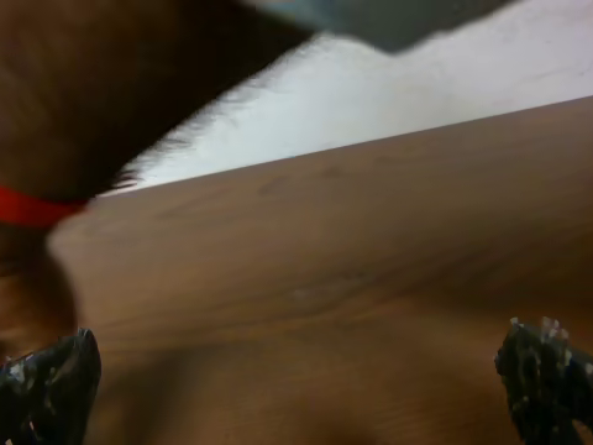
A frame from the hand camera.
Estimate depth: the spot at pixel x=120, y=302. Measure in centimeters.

38.9

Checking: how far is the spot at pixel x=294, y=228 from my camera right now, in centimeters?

44.0

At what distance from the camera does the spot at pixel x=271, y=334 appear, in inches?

12.6

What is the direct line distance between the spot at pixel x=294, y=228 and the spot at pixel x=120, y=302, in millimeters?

192

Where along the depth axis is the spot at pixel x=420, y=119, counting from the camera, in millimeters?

612

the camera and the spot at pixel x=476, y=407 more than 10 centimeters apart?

Yes

